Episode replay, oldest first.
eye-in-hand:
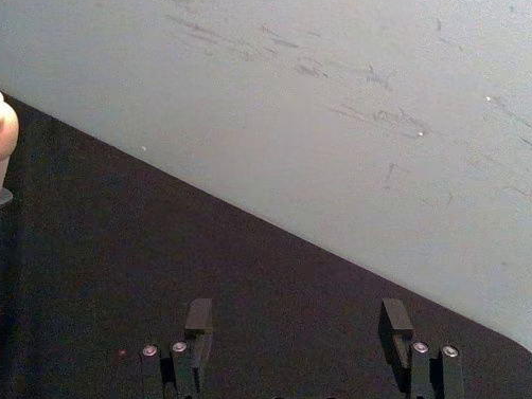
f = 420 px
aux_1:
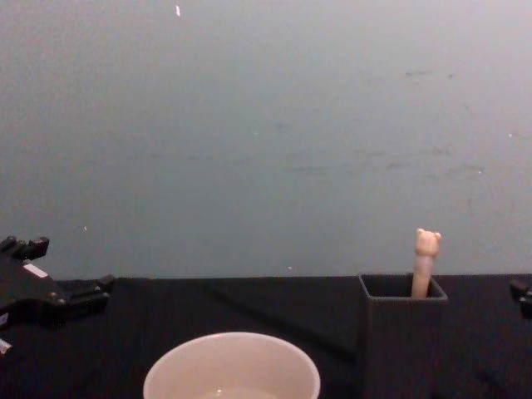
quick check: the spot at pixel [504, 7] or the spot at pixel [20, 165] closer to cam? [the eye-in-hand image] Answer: the spot at pixel [504, 7]
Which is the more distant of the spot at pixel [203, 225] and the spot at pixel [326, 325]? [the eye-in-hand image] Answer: the spot at pixel [203, 225]
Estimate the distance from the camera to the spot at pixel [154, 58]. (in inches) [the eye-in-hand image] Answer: 16.8 in
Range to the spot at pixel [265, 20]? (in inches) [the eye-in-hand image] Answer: 14.9 in
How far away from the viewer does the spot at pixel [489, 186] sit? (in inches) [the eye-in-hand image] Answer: 15.0 in
